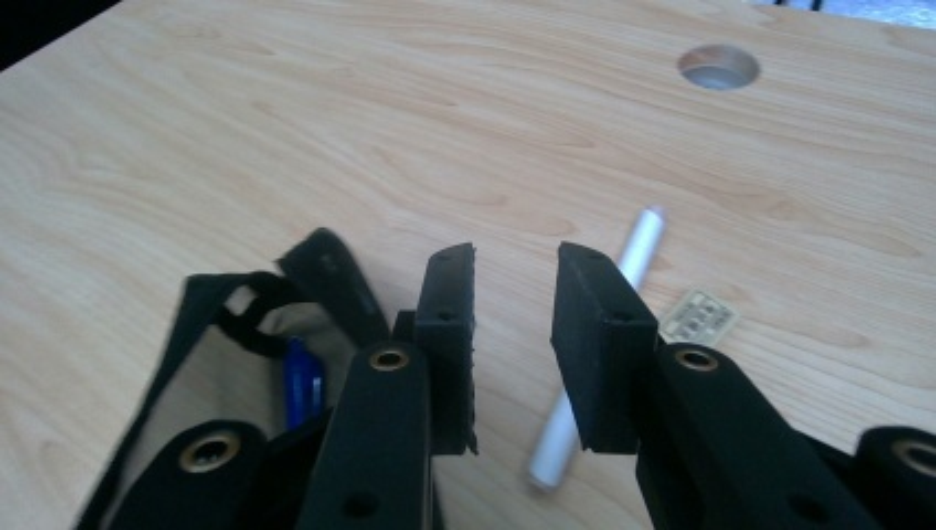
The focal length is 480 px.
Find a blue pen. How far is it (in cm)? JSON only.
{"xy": [303, 369], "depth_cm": 21.8}
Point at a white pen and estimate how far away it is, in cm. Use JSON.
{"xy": [559, 433], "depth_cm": 18.4}
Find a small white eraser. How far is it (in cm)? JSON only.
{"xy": [700, 319], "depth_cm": 20.3}
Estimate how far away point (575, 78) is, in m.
0.324
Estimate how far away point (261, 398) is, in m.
0.219
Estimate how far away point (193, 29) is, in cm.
43.0
